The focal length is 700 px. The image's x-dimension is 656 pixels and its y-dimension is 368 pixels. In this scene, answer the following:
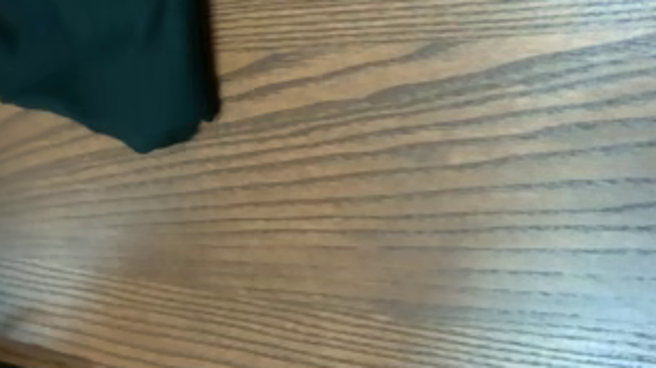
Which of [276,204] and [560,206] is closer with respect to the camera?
[560,206]

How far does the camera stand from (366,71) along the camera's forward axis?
0.921 feet

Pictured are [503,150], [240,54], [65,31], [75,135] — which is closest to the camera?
[503,150]

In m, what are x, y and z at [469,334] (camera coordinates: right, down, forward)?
(0.059, 0.063, 0.292)

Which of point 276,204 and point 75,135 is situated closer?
point 276,204

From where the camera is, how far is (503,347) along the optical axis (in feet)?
0.937

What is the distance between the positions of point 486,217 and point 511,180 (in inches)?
0.74

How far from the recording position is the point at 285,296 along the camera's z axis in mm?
339

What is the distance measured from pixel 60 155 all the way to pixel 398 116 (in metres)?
0.218

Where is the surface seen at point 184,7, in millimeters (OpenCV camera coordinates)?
(-64, -78, 305)

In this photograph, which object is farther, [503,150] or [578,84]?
[503,150]

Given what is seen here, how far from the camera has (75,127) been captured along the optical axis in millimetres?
384

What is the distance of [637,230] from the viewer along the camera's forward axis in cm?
24.5

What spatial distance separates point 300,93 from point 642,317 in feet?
0.526

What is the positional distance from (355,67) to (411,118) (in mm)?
31

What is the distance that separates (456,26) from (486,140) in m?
0.044

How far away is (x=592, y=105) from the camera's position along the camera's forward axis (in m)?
0.240

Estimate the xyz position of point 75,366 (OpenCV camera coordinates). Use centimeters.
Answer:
(-16.5, 11.9, 45.3)

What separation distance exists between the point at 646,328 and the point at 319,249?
13.8 cm

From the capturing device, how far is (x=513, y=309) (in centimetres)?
27.8

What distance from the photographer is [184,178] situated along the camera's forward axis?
35.1 centimetres

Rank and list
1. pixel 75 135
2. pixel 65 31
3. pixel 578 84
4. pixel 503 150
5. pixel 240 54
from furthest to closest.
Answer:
pixel 75 135 → pixel 65 31 → pixel 240 54 → pixel 503 150 → pixel 578 84

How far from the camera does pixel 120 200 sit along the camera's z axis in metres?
0.381
